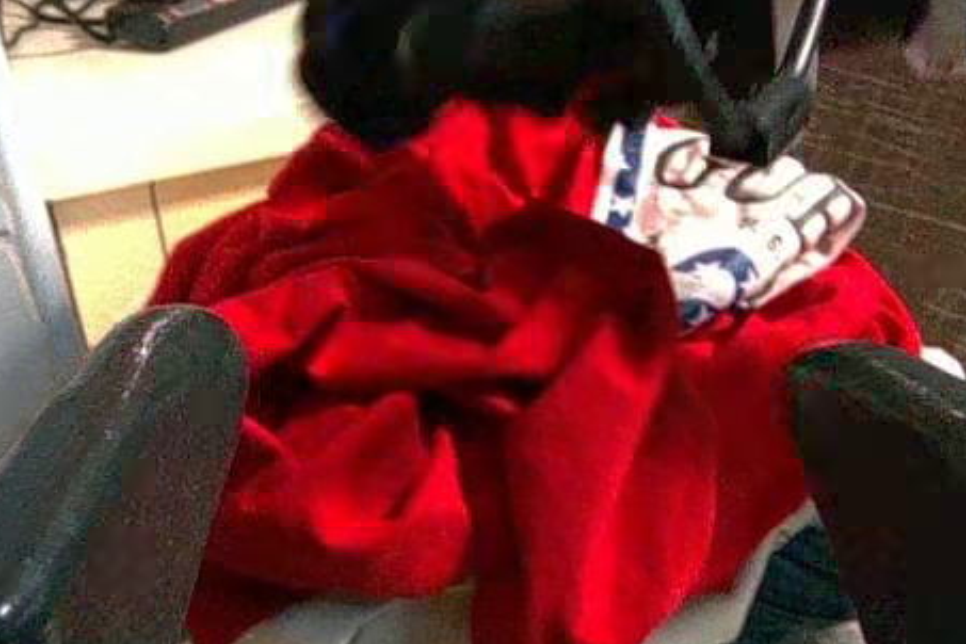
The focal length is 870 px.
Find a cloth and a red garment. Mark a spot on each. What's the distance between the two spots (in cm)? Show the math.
Cloth: pixel (743, 233), depth ≈ 33.1 cm
Red garment: pixel (483, 406), depth ≈ 23.7 cm
Difference across the image ≈ 11.8 cm
Depth difference = 33.1 − 23.7 = 9.4 cm
Distance = √(difference across the image² + depth difference²) = √(11.8² + 9.4²) = 15.1 cm
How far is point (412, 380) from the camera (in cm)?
23.9
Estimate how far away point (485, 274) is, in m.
0.26
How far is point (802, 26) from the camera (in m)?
0.20
